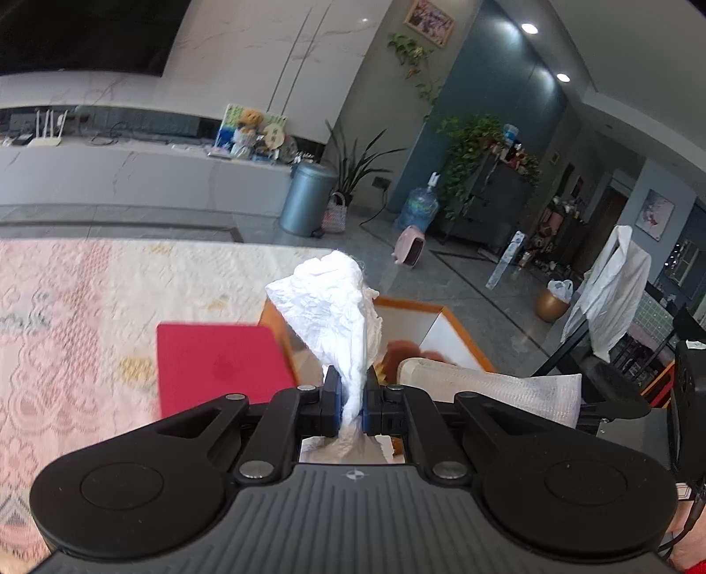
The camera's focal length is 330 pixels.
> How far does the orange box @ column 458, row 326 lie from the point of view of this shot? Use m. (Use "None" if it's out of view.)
Roughly 0.51 m.
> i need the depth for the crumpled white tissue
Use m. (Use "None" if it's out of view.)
Roughly 0.14 m.
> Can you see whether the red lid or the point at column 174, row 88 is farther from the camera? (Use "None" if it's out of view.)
The point at column 174, row 88.
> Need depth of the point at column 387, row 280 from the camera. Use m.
Roughly 1.83 m.
